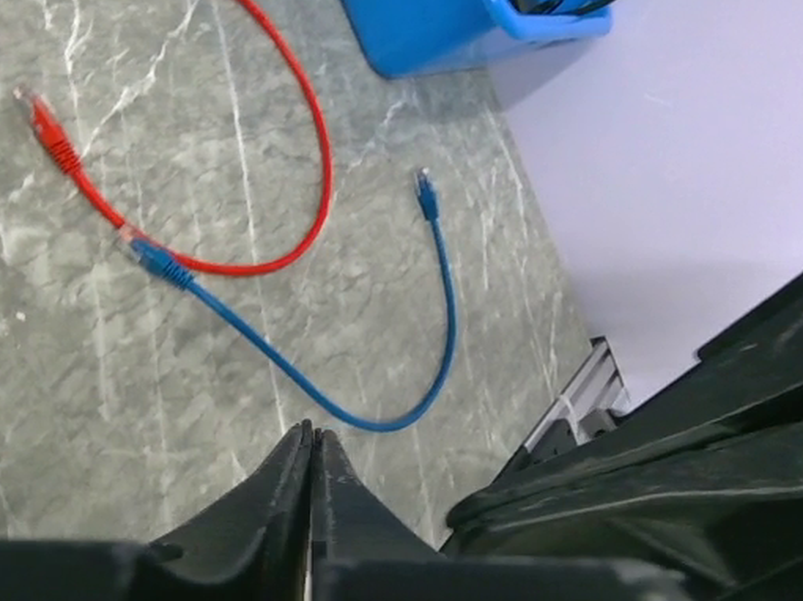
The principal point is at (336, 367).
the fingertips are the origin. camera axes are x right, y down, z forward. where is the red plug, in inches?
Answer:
(-5.0, -4.9, 5.4)
